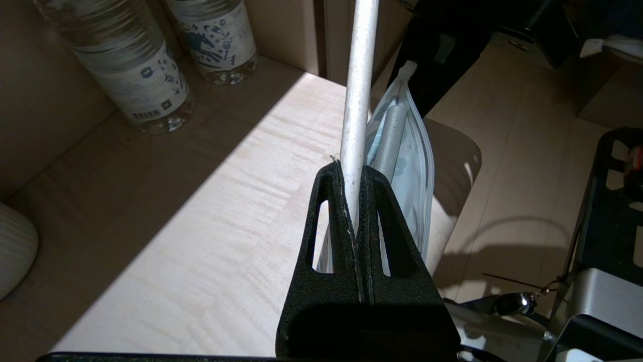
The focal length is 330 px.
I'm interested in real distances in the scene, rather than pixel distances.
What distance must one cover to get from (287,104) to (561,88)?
1426 mm

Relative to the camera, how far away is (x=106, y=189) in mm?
295

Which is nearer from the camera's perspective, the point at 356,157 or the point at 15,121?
the point at 356,157

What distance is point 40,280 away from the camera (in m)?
0.254

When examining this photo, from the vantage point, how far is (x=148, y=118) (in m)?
0.305

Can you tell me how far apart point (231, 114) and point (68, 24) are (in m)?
0.144

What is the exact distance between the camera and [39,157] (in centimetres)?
30.4

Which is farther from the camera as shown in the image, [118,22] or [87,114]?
[87,114]

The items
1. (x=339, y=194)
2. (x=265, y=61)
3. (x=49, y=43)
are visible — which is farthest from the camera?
(x=265, y=61)

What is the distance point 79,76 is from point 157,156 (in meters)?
0.103

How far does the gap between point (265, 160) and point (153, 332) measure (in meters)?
0.163

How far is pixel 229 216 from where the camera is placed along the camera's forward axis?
0.910ft

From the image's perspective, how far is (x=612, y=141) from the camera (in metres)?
0.408

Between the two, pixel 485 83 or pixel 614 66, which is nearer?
pixel 614 66

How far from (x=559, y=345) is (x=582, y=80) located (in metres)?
1.377

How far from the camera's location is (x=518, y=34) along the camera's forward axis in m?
0.147

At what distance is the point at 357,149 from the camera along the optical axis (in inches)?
4.68

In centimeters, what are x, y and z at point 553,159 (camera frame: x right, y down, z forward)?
(81.1, -9.3, 113.6)

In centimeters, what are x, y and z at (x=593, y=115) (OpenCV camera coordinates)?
(100.7, -25.9, 120.3)

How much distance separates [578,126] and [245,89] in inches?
53.24

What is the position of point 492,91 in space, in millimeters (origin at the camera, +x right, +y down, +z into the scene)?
(677, -375, 1294)

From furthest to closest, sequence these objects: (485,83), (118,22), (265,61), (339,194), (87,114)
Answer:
1. (485,83)
2. (265,61)
3. (87,114)
4. (118,22)
5. (339,194)

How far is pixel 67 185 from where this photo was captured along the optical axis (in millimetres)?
300
